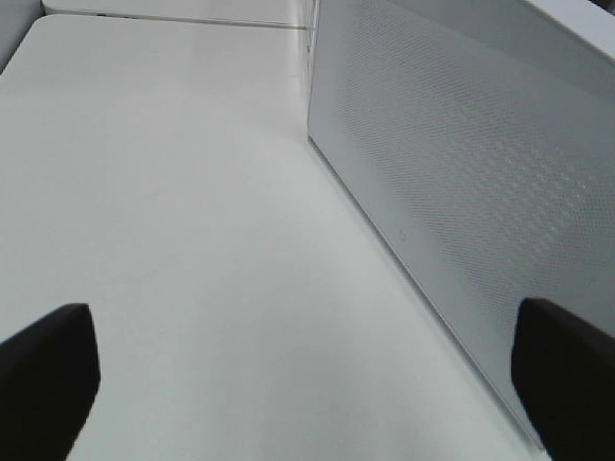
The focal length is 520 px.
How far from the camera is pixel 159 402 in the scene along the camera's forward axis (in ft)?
1.15

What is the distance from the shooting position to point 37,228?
437mm

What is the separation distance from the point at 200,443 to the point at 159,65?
427 millimetres

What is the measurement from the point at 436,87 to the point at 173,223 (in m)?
0.25

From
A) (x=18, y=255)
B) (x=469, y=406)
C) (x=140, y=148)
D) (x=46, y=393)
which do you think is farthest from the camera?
(x=140, y=148)

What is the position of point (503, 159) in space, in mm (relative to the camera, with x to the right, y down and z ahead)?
(109, -40, 291)

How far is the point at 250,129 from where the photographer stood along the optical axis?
1.742 feet

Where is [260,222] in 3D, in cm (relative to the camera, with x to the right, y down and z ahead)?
(-4.1, -0.7, 45.3)

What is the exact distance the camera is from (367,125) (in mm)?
415

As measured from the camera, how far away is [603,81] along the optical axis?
0.22 m

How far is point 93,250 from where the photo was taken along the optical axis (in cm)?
42.6

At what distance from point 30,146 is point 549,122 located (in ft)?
1.49

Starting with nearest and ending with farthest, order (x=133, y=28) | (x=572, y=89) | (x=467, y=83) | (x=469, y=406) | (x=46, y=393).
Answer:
(x=46, y=393) → (x=572, y=89) → (x=467, y=83) → (x=469, y=406) → (x=133, y=28)

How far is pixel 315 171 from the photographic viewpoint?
49.7 cm

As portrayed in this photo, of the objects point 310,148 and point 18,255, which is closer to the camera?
point 18,255

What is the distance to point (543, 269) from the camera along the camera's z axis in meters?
0.29

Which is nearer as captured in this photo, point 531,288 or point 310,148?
point 531,288

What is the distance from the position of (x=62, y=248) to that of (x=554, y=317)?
402 mm

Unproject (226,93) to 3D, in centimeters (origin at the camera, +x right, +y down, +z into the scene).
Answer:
(-8.9, -15.0, 56.8)

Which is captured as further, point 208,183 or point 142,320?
point 208,183

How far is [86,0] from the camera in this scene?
2.239ft

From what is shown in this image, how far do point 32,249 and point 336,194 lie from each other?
0.843 feet

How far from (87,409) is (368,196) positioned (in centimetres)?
35.7
